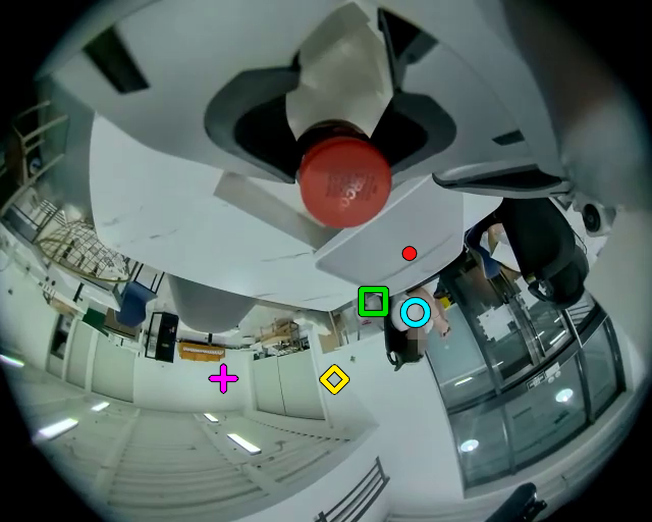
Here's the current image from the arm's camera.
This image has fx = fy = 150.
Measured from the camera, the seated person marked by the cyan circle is 2.9 feet away.
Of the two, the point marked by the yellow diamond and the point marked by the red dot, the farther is the point marked by the yellow diamond.
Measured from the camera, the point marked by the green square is 7.9 feet away.
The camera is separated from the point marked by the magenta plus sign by 12.5 feet.
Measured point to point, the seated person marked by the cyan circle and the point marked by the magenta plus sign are 20.6 feet apart.
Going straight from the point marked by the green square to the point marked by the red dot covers 7.8 feet.
